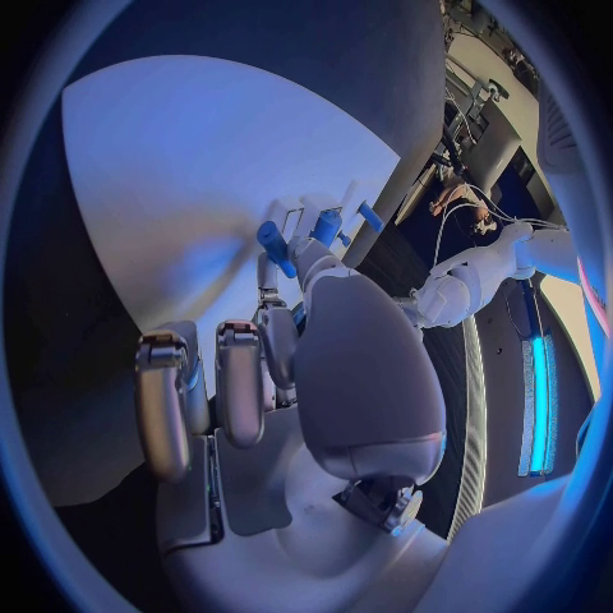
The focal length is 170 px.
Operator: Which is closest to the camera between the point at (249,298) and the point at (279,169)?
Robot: point at (279,169)
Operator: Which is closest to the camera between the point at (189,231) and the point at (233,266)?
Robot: point at (189,231)
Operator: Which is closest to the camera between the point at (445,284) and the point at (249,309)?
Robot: point at (249,309)
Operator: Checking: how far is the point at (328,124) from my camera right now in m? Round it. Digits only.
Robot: 0.10
